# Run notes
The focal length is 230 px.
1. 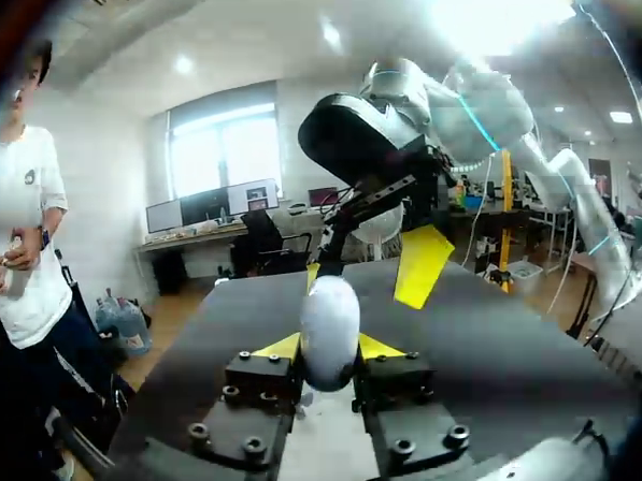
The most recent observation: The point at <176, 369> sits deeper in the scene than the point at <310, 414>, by 7.2 cm.
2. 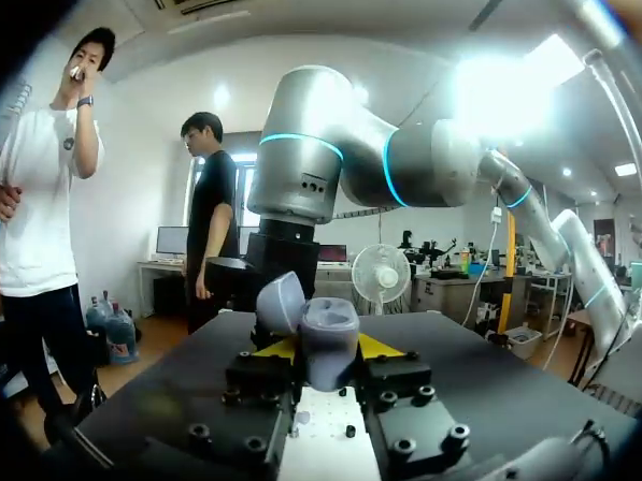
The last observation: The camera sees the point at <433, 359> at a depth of 33.6 cm.
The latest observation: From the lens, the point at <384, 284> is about 106.5 cm away.
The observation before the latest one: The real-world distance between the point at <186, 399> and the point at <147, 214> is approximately 278.1 cm.
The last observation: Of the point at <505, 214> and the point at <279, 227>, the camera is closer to the point at <279, 227>.
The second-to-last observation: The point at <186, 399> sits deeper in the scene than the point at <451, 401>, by 3.5 cm.
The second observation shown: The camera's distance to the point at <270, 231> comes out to 21.5 cm.
